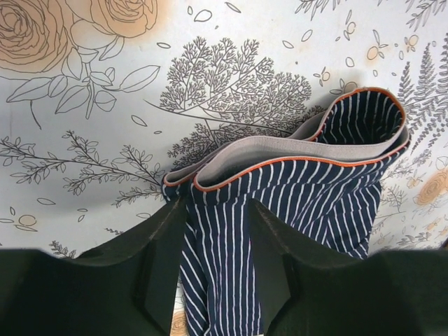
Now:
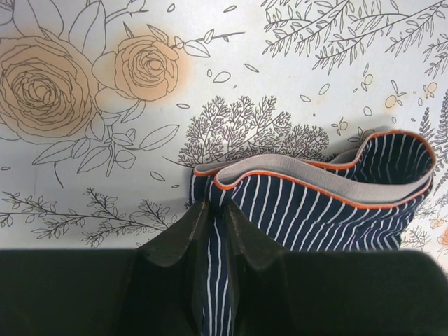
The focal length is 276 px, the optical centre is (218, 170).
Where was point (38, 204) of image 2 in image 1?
[15, 145]
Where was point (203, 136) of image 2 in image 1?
[184, 79]
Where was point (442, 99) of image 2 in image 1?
[422, 54]
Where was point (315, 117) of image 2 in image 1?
[297, 66]
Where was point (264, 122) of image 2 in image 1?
[246, 67]
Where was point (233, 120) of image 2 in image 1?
[215, 64]
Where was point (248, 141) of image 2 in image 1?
[230, 88]
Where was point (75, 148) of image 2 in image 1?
[52, 85]
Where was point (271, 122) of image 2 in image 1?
[254, 69]
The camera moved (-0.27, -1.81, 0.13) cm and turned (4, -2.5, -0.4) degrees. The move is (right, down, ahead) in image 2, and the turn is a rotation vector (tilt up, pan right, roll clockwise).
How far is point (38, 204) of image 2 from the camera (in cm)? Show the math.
Match in image 1: (15, 145)
Lens distortion: small
Without the rotation = (15, 145) rotated by (-4, 2.5, 0.4) degrees = (34, 163)
Shift in y = 163 − 204 = -41 px
Pixels from centre = 163 − 170 = -7 px
Depth = (focal length × move down − pixels from centre × move ahead) ÷ shift = (276 × (-1.81) − (-7) × 0.13) ÷ (-41) = (-499.56 − (-0.91)) ÷ (-41) = -498.65 ÷ (-41) = 12.2 cm
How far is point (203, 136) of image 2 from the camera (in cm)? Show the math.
Match in image 1: (184, 79)
Lens distortion: small
Without the rotation = (184, 79) rotated by (-4, 2.5, 0.4) degrees = (197, 100)
Shift in y = 100 − 136 = -36 px
Pixels from centre = 100 − 170 = -70 px
Depth = (focal length × move down − pixels from centre × move ahead) ÷ shift = (276 × (-1.81) − (-70) × 0.13) ÷ (-36) = (-499.56 − (-9.1)) ÷ (-36) = -490.46 ÷ (-36) = 13.6 cm
